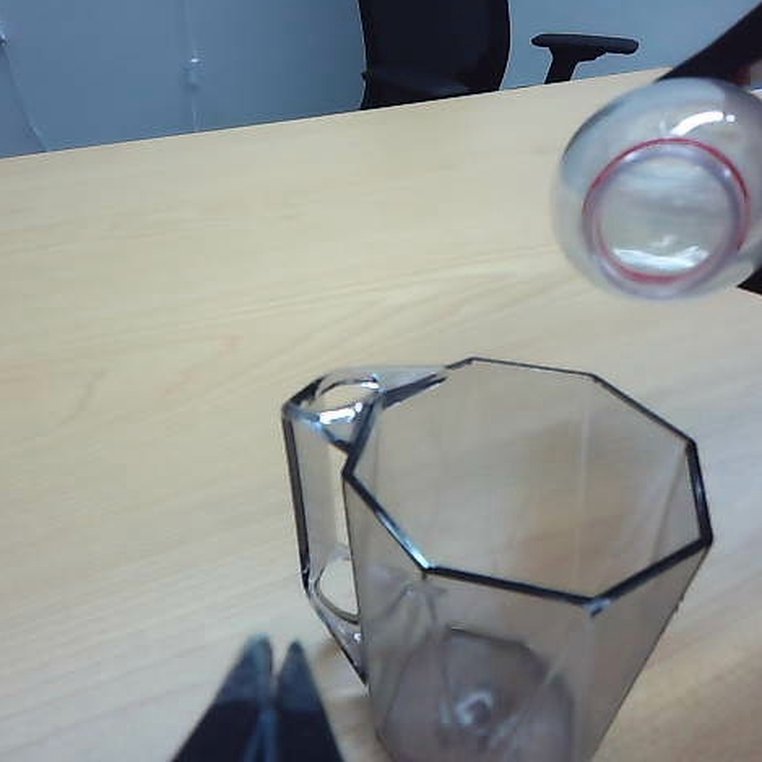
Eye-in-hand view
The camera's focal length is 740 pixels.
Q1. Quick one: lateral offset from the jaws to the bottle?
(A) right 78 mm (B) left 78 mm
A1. A

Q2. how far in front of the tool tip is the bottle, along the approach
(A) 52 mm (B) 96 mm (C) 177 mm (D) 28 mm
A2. B

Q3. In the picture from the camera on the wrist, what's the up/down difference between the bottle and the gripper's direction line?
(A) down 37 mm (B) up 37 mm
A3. B

